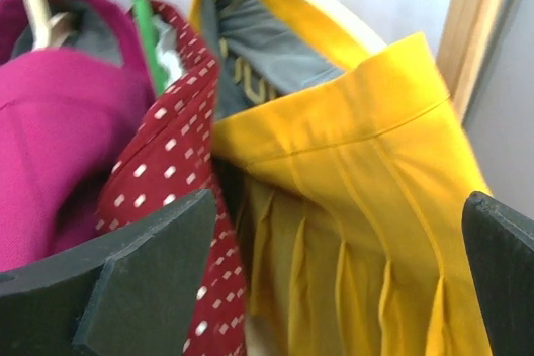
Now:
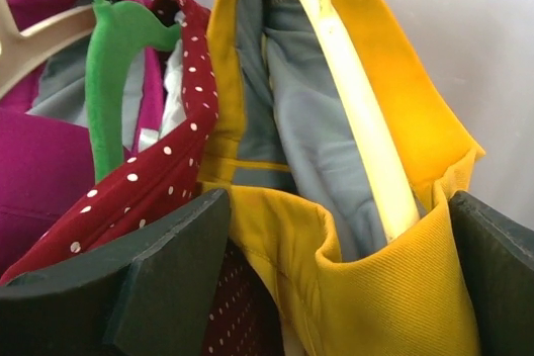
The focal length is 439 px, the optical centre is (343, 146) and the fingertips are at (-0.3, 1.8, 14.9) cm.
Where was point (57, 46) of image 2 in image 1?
[59, 38]
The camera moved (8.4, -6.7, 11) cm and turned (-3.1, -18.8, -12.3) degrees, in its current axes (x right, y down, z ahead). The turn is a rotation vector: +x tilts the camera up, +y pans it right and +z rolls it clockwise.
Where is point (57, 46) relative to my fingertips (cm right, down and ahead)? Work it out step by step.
Same point in image 1: (59, 38)
Lens distortion: small
Without the rotation = (59, 38) rotated by (3.1, 18.8, 12.3) degrees = (256, -9)
Disparity in x = 256 - 57 = 199 px
Pixels from centre = 256 - 343 = -87 px
Depth = (focal length * move right - pixels from centre * move ahead) / disparity = (439 * 8.4 - (-87) * 11) / 199 = (3687.6 - (-957)) / 199 = 4644.6 / 199 = 23.3 cm
Right of the camera ≈ -15.4 cm
Down from the camera ≈ -5.4 cm
From the fingertips = (right, down, depth) - fingertips = (-15.4, -5.4, 23.3) - (-0.3, 1.8, 14.9) = (-15.1, -7.2, 8.4) cm
Between the fingers? no
